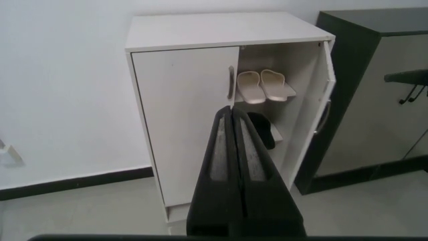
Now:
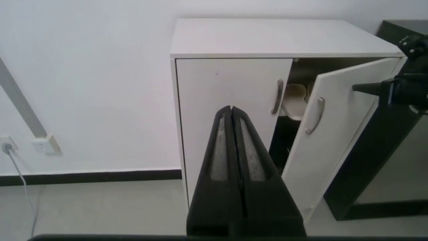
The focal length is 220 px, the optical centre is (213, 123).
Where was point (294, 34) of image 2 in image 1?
[241, 25]
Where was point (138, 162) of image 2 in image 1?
[109, 164]
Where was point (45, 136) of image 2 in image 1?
[2, 147]
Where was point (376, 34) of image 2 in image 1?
[314, 22]
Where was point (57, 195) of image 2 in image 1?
[23, 209]
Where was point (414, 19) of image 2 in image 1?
[344, 9]
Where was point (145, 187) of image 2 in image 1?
[119, 188]
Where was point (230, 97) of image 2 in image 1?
[188, 86]
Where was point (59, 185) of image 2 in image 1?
[24, 198]
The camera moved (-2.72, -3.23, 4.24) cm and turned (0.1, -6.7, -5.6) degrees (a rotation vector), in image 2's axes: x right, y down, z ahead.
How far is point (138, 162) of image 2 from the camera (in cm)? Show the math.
Same point in image 1: (109, 164)
Lens distortion: small
Without the rotation = (109, 164) rotated by (-0.1, 6.7, 5.6) degrees = (136, 154)
Disparity in y = 154 − 162 = -8 px, too small to triangulate
Depth by eye ≈ 100.0 cm
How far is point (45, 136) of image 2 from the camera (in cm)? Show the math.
Same point in image 1: (2, 147)
Lens distortion: small
Without the rotation = (2, 147) rotated by (-0.1, 6.7, 5.6) degrees = (45, 128)
Disparity in y = 128 − 136 = -8 px, too small to triangulate
Depth by eye ≈ 85.9 cm
